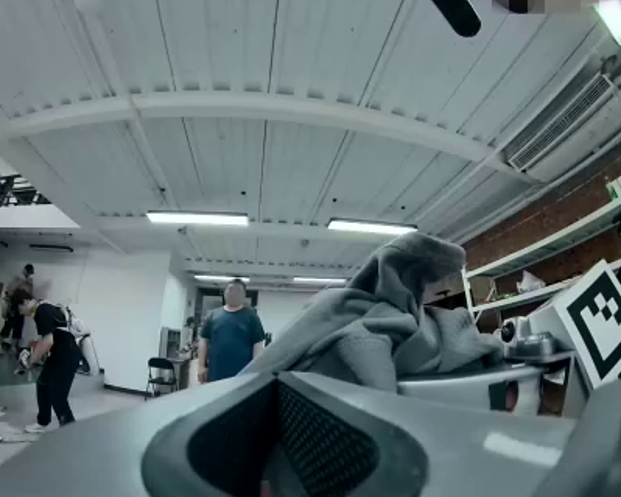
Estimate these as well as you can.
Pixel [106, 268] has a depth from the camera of 3652 millimetres.
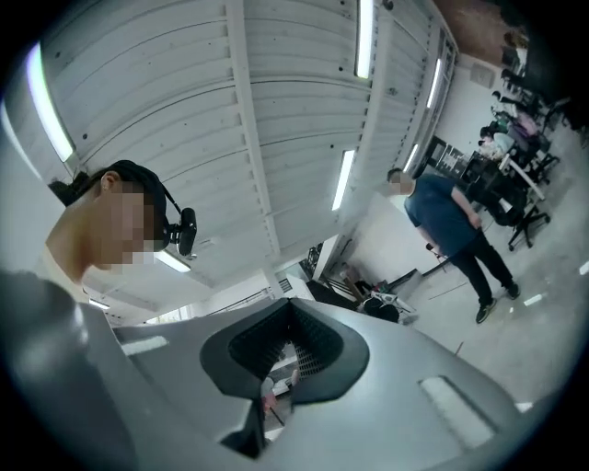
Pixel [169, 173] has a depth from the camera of 1205 millimetres.
